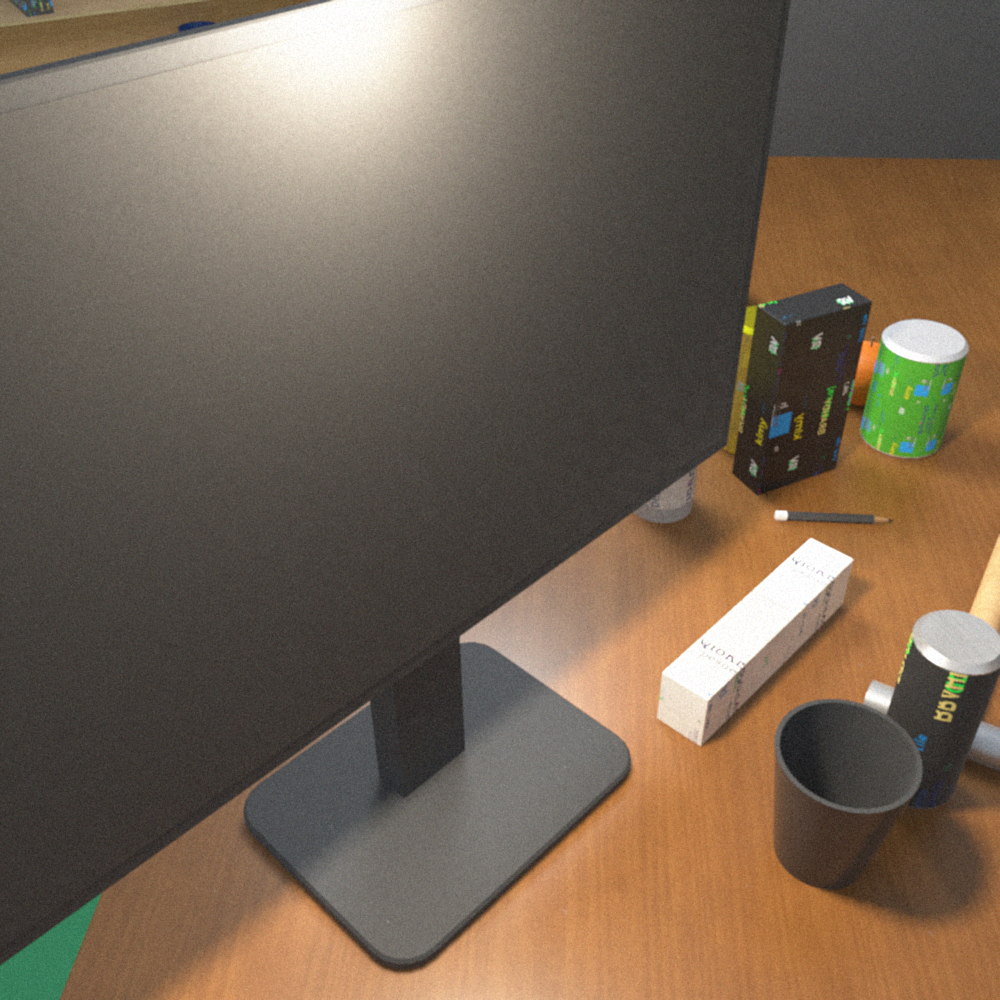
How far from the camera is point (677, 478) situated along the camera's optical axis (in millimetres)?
769

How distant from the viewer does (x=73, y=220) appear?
1.192 feet

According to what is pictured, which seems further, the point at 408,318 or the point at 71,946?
the point at 71,946

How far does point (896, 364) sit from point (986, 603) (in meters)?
0.243

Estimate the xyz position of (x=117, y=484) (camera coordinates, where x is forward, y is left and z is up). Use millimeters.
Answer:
(422, 149, 6)

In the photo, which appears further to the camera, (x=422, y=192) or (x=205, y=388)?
(x=422, y=192)

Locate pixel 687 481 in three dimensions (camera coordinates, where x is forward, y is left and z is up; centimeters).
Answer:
(92.0, -15.9, 1.6)

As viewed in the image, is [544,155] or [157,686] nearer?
[157,686]

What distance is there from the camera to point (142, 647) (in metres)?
0.468

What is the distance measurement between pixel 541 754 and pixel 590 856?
0.078 meters

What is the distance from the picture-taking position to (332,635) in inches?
22.06

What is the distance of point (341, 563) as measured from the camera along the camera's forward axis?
54.1 cm

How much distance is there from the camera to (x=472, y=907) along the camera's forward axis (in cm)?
64.2

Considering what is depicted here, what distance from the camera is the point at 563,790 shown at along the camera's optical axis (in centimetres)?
70.8

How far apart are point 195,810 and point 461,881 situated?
188 millimetres

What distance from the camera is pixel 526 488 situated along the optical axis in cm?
63.3

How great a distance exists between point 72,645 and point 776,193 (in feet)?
4.263
